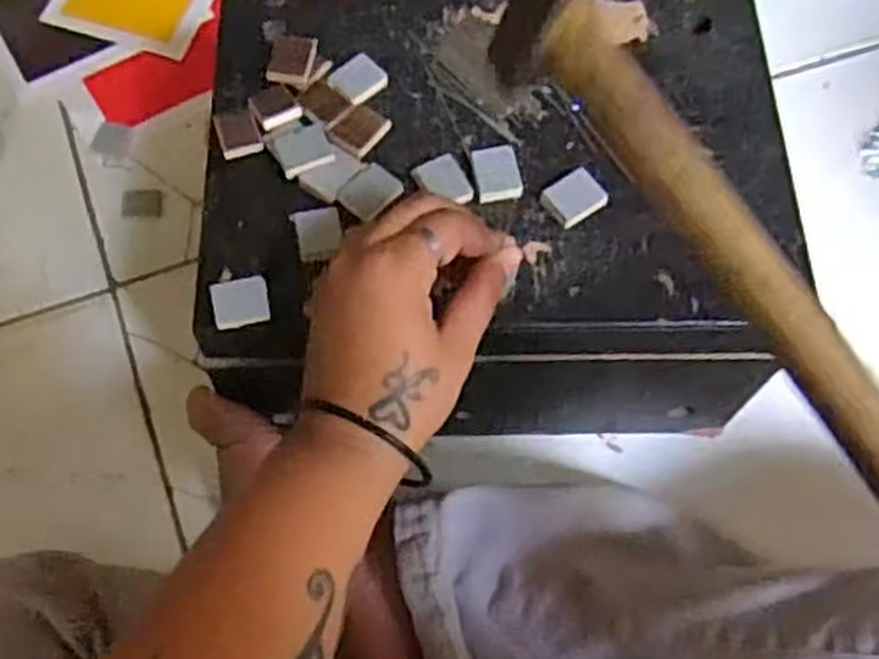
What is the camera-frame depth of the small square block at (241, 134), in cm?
43.2
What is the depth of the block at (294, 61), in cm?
44.0
